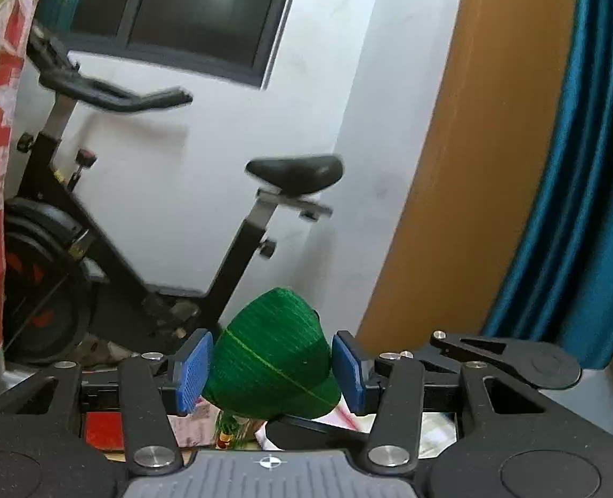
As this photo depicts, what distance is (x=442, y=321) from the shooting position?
0.85 m

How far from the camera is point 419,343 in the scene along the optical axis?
0.86 metres

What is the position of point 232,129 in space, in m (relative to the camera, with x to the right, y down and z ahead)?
(-0.230, -0.379, 1.209)

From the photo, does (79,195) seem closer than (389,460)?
No

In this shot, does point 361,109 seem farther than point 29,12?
Yes

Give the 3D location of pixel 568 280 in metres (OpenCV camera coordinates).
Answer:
(0.600, 0.072, 0.765)

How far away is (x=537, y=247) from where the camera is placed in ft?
2.68

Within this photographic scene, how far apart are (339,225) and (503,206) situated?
526 mm

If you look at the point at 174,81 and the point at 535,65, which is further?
the point at 174,81

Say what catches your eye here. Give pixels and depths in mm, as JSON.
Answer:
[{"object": "exercise bike", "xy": [104, 246], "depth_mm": 949}]

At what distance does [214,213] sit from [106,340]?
0.54 meters

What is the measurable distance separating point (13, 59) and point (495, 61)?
39.43 inches

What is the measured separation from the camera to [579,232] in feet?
2.44

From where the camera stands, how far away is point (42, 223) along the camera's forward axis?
33.70 inches

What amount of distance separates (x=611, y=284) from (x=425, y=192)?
436 mm

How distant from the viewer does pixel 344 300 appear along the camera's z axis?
109.0 centimetres

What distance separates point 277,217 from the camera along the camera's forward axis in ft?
4.38

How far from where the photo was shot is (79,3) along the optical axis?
1.07 m
